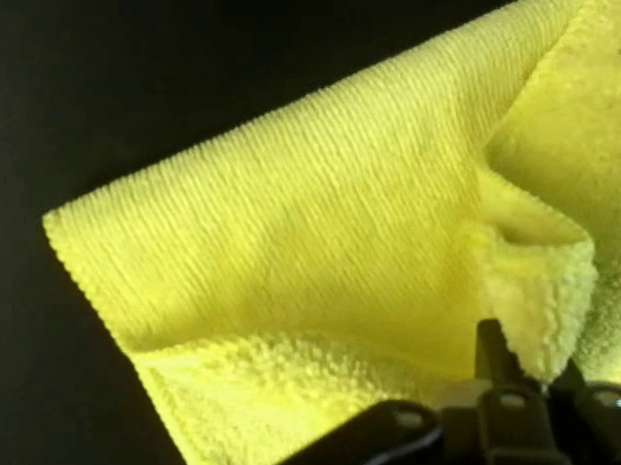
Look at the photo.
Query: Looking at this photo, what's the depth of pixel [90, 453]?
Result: about 23.5 cm
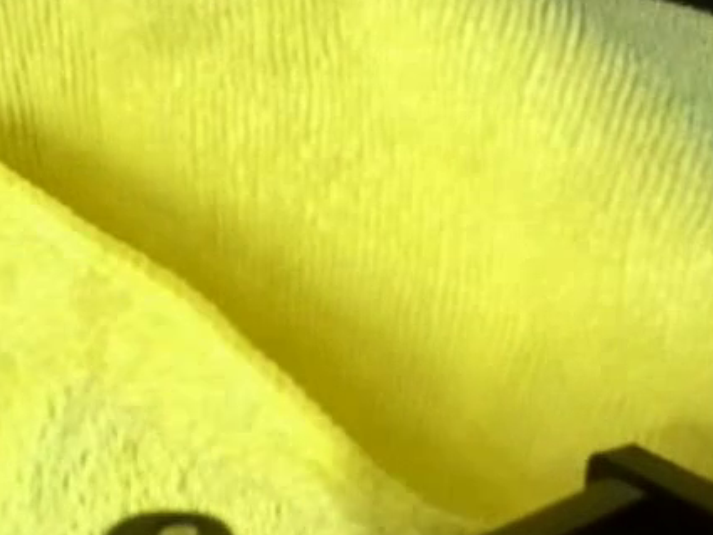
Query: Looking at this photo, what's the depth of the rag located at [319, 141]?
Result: about 18.4 cm
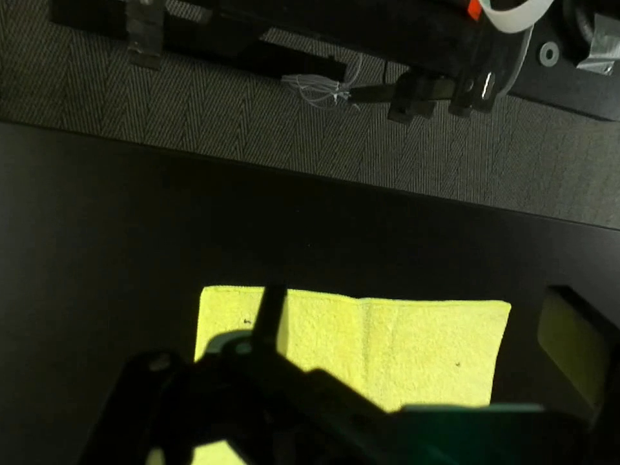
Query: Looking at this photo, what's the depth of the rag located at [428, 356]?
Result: about 54.3 cm
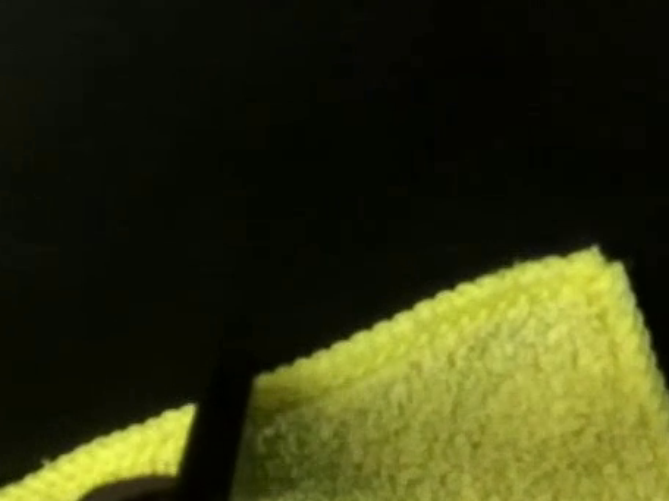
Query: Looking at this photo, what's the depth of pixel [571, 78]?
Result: about 15.0 cm
